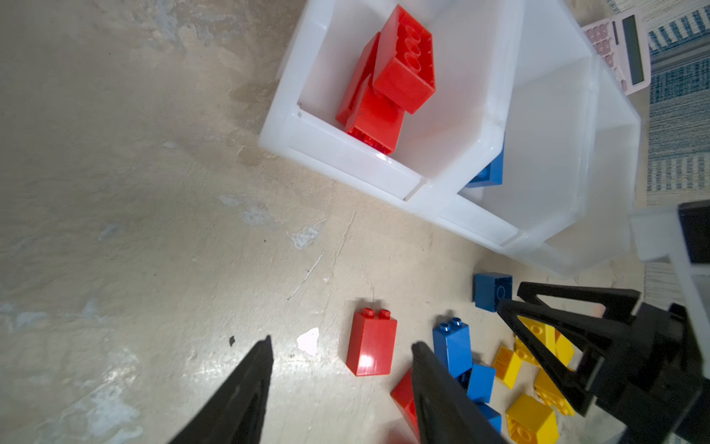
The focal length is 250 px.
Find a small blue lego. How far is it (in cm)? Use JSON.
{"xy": [492, 284], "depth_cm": 24.5}
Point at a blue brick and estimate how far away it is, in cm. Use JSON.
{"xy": [477, 380], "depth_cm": 24.0}
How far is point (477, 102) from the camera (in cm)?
15.5
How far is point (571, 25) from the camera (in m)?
0.199
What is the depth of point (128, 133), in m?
0.135
